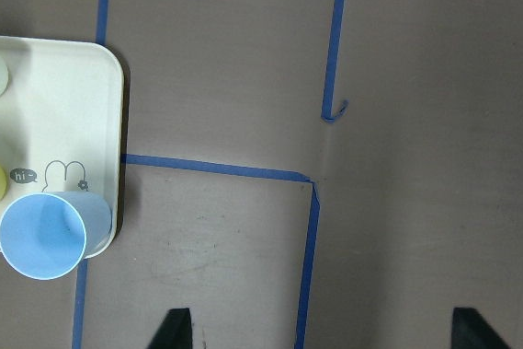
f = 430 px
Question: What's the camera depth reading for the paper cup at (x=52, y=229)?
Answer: 432mm.

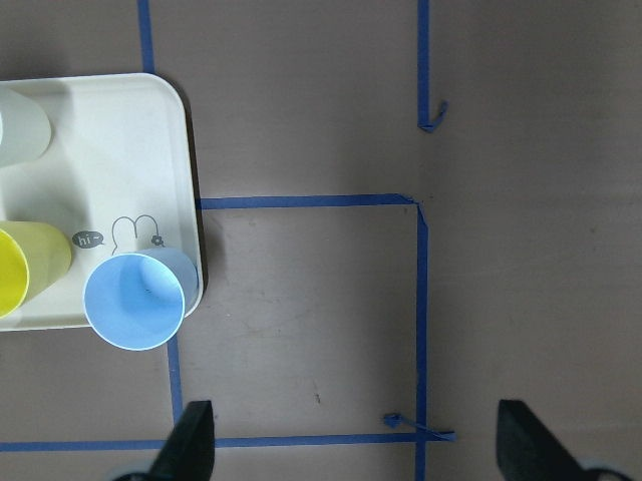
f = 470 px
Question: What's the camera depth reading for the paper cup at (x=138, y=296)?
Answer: 420mm.

